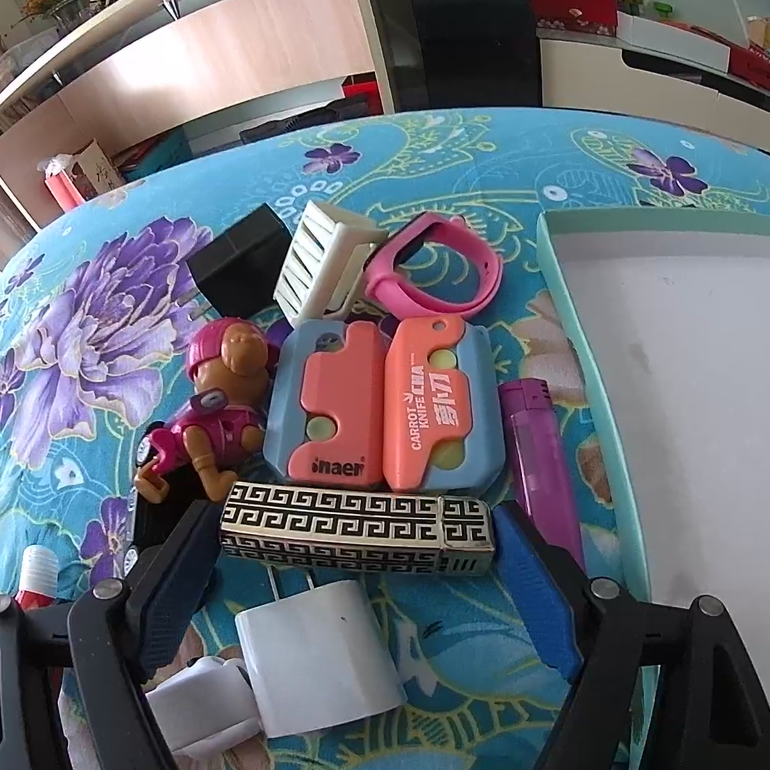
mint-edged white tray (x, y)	<568, 313>
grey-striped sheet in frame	no
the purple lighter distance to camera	0.128 meters
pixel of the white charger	<317, 660>
